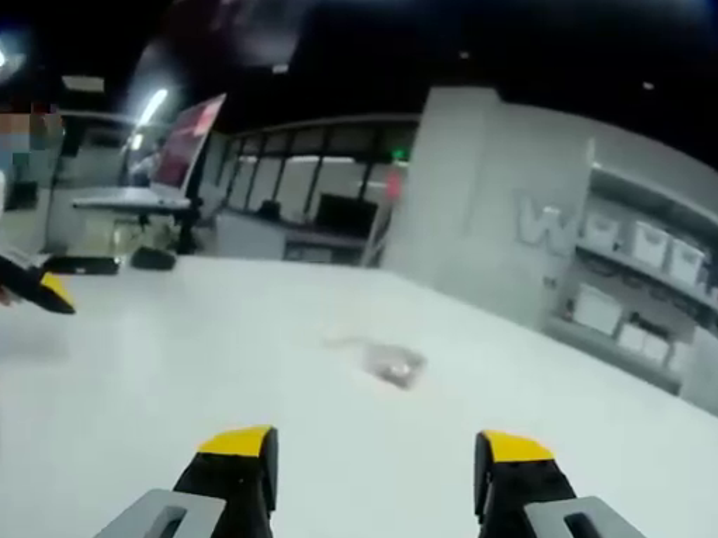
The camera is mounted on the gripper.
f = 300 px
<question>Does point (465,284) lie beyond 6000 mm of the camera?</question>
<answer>No</answer>
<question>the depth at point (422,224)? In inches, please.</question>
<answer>About 107.5 in</answer>
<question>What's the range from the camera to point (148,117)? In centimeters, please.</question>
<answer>About 330.3 cm</answer>
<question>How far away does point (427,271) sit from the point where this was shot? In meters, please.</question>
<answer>About 2.696 m</answer>
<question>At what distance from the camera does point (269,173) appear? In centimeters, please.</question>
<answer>About 456.5 cm</answer>
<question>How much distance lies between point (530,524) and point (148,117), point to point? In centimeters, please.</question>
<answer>About 527.3 cm</answer>
